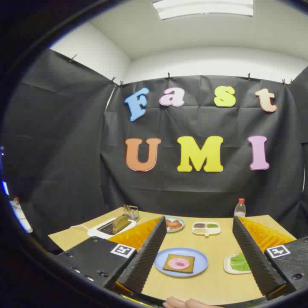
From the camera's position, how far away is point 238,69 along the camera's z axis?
98.0cm

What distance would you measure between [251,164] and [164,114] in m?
0.844

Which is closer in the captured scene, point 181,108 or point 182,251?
point 182,251

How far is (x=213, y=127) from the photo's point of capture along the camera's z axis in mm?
973

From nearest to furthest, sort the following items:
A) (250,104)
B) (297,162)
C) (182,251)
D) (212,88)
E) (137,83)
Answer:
(182,251) < (297,162) < (250,104) < (212,88) < (137,83)

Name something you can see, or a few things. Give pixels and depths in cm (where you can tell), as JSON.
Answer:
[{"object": "red cap", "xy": [241, 200], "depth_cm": 54.8}, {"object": "wooden table", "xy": [218, 244], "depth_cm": 46.3}, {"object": "blue plate", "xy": [160, 262]}, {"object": "white toaster", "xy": [111, 227], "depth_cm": 44.5}, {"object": "small white tray", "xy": [228, 265]}, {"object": "wire rack", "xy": [131, 211]}]

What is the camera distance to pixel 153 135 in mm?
1148

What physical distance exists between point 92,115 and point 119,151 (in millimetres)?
495

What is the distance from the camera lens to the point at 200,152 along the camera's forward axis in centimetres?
99.2

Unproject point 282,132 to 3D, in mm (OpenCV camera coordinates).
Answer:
(993, -220, 727)

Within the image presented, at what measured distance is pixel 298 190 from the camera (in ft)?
1.919

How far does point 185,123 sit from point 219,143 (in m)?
0.325

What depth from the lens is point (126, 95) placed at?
1.322m

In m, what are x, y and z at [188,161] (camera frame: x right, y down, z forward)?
(0.256, 0.065, 1.019)

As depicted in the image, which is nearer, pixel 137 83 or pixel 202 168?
pixel 202 168

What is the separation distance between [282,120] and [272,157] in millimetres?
395

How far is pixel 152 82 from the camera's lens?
4.077ft

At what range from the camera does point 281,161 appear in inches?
27.93
